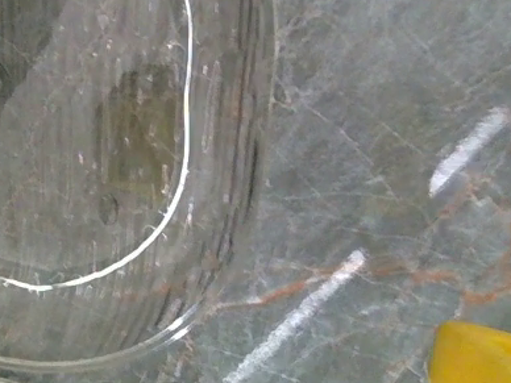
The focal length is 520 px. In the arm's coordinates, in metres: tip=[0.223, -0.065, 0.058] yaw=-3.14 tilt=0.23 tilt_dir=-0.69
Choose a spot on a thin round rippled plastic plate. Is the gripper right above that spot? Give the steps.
Thin round rippled plastic plate: pixel (26, 50)
Spot straight below the gripper: (238, 232)
Offset right in the picture ≈ -0.054 m
Offset up in the picture ≈ 0.047 m
Picture right, in the arm's axes = (cos(yaw), sin(yaw)) = (cos(-3.14), sin(-3.14)) = (-1.000, -0.002)
Picture up, in the arm's axes = (-sin(yaw), cos(yaw)) = (0.002, -1.000)
Move = offset right × picture right + offset up × picture up = -0.054 × (-1.000, -0.002) + 0.047 × (0.002, -1.000) = (0.054, -0.047) m
New position = tip + move = (0.223, -0.065) + (0.054, -0.047) = (0.277, -0.112) m
Length of the move = √(0.054² + (-0.047)²) = 0.072 m
Lined up (within 0.02 m)? 0.072 ≥ 0.02, so no
